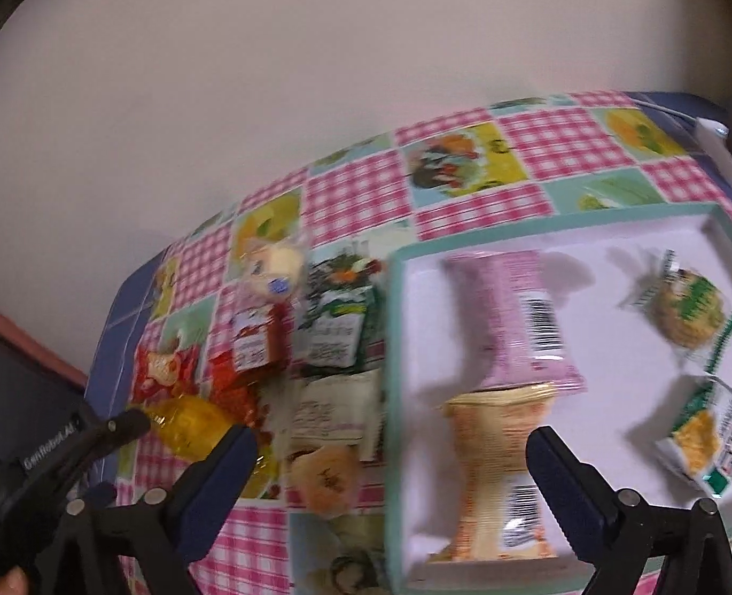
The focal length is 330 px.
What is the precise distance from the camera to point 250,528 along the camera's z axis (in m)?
0.20

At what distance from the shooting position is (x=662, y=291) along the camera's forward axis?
147 mm

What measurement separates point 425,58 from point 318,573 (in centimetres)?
51.1

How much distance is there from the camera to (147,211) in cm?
49.1

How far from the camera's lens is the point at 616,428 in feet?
0.45

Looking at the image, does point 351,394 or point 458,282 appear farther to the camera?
point 458,282

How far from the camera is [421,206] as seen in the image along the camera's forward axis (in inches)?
11.93

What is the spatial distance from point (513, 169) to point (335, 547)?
0.35 metres

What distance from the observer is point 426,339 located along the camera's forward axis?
0.731 feet

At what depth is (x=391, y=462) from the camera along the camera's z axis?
0.17m

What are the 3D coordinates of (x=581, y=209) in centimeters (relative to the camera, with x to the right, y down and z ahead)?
(17.9, -8.0, 22.9)

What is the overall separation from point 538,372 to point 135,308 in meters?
0.63

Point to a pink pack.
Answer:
[516,317]

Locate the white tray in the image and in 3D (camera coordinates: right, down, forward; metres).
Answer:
(391, 382), at (0.015, 0.050, 0.189)

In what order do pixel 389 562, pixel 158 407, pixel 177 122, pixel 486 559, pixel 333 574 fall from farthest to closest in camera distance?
pixel 177 122
pixel 158 407
pixel 333 574
pixel 389 562
pixel 486 559

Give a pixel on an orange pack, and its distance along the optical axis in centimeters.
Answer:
(496, 461), 12.8 centimeters

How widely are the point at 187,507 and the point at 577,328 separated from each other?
21.9 centimetres

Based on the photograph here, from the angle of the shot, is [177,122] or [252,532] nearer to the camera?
[252,532]

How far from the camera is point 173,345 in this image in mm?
368

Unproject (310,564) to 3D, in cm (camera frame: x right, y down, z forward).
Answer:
(-4.2, 17.8, 16.6)
